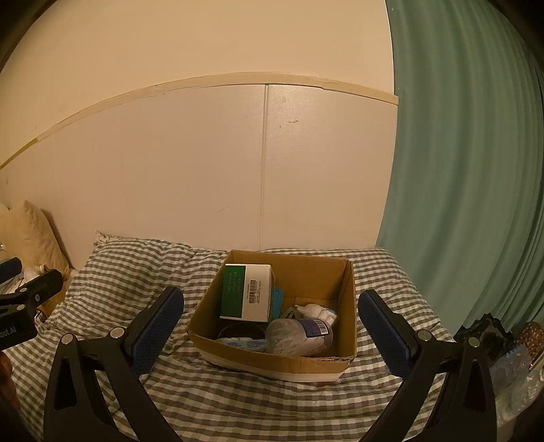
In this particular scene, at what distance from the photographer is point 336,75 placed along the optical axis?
370mm

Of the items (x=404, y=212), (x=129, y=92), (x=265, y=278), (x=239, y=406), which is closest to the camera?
(x=239, y=406)

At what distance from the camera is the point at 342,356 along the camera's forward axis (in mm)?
242

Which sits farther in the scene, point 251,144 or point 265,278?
point 251,144

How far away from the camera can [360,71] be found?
0.361 meters

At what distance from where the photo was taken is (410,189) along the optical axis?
20.29 inches

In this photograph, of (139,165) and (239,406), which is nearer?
(239,406)

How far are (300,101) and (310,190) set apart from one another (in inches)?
8.29

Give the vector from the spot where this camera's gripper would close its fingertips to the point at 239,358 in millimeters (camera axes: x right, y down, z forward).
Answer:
(-42, 127, 96)

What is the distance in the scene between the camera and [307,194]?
49.2 cm

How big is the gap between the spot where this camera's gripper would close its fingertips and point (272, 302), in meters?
0.207

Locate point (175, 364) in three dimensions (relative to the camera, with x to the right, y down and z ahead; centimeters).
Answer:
(-14.6, 20.6, 24.2)

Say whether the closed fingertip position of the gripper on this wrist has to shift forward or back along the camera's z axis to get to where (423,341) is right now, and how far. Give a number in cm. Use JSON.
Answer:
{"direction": "back", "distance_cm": 7.3}

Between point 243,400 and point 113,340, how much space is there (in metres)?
0.230

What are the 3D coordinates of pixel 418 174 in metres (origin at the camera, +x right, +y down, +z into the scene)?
(0.430, -0.156, 0.501)

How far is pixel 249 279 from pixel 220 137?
0.318 meters

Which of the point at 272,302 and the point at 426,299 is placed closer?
the point at 272,302

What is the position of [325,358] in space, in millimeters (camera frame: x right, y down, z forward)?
(60, 147, 199)

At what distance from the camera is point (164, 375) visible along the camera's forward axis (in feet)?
0.710

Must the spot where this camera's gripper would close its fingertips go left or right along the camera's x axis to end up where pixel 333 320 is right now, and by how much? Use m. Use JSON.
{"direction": "right", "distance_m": 0.095}

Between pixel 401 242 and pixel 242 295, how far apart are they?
1.805 feet

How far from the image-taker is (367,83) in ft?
1.230

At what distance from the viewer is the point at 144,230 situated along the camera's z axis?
528 mm

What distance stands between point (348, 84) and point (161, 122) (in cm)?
44.9

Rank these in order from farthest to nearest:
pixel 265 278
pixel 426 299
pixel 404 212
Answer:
pixel 426 299, pixel 404 212, pixel 265 278

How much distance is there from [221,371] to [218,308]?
0.353 ft

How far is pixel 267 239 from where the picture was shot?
21.32 inches
